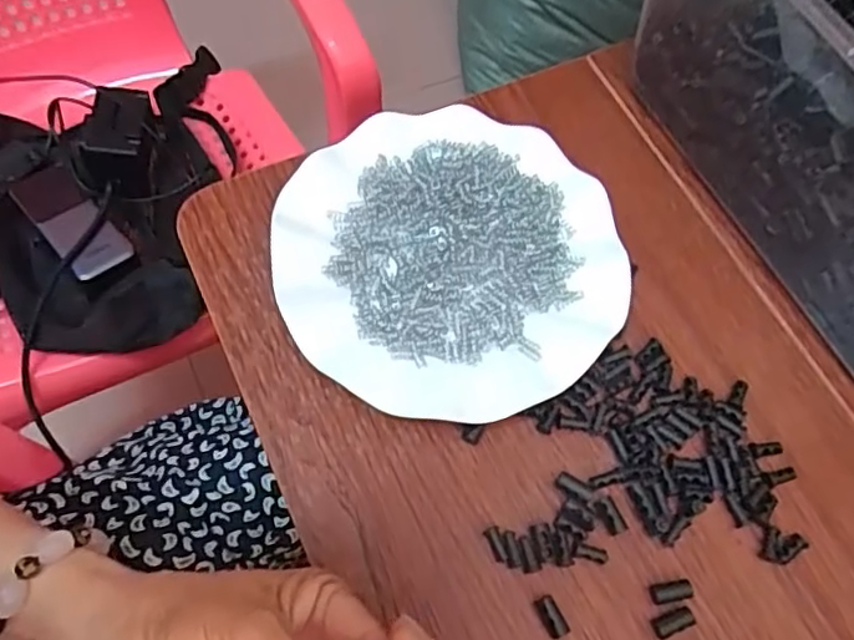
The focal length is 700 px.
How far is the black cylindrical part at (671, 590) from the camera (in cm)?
33.1
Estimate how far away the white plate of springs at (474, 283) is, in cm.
38.2
